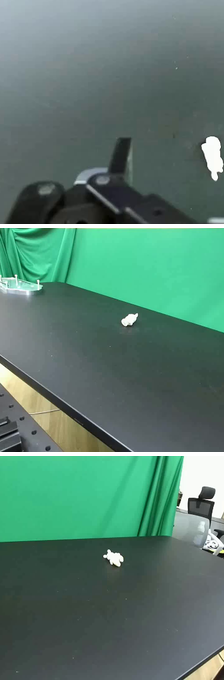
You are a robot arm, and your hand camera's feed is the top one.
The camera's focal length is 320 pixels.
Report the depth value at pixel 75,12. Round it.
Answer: 57cm
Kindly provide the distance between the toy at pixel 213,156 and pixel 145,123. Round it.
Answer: 16cm
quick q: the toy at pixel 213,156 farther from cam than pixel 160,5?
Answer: Yes
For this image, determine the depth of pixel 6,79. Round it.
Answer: 64cm
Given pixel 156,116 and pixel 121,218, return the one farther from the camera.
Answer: Pixel 156,116
